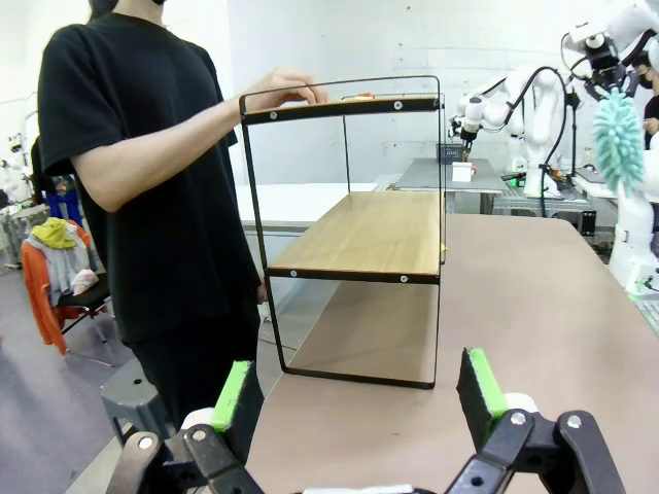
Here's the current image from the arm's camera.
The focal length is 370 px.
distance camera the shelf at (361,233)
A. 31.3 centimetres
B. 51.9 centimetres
B.
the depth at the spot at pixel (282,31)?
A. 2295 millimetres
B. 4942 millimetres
A.
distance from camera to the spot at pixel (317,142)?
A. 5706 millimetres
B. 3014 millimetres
B.
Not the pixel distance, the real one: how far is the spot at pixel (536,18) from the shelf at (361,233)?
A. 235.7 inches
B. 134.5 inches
B.
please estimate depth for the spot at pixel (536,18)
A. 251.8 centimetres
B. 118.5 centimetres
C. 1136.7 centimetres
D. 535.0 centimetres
A.
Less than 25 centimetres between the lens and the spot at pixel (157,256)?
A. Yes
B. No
B.
